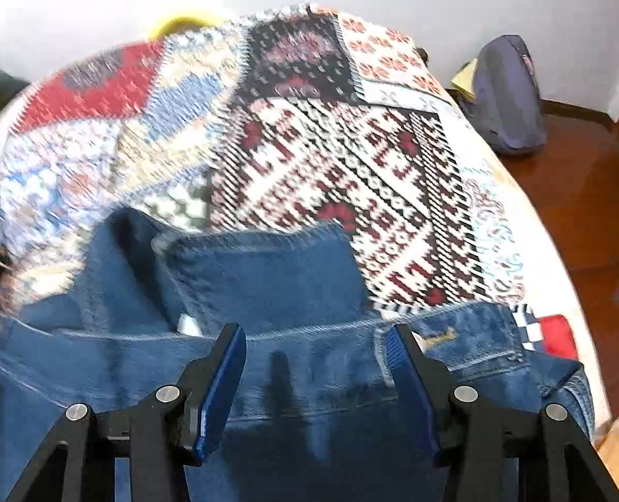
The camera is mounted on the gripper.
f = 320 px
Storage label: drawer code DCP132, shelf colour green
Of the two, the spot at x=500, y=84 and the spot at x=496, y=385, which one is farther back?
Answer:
spot at x=500, y=84
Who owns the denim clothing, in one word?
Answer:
Unknown.
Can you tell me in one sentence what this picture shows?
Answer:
A black gripper with blue pads is held over dark blue denim clothing lying on a colourful patchwork-patterned cover, with a bag on the floor behind.
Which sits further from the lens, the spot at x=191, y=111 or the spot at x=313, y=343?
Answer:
spot at x=191, y=111
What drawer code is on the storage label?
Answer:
The drawer code is DCP132.
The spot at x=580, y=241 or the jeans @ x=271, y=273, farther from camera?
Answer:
spot at x=580, y=241
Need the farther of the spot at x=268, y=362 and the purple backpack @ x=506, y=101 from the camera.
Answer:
purple backpack @ x=506, y=101
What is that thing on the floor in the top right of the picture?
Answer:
It's a greyish-purple bag that looks like a backpack.
